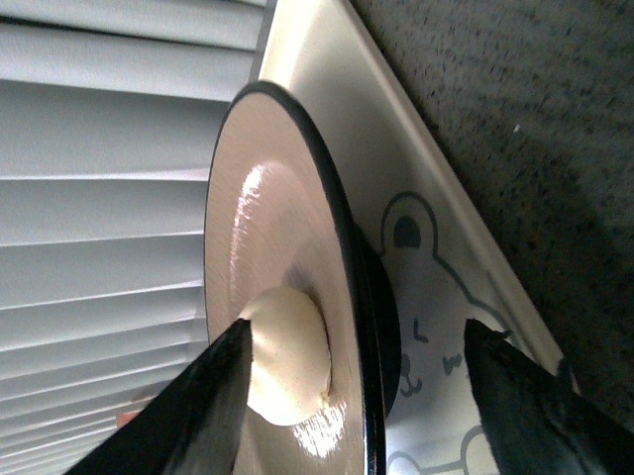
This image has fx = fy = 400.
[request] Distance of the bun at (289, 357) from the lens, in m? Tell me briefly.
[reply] Approximately 0.151 m.
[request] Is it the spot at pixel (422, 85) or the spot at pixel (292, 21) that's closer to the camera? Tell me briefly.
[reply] The spot at pixel (422, 85) is closest.
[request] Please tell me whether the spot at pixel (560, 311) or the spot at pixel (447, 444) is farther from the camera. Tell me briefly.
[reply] The spot at pixel (447, 444) is further away.
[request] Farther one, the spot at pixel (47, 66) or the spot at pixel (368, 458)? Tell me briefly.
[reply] The spot at pixel (47, 66) lies farther out.
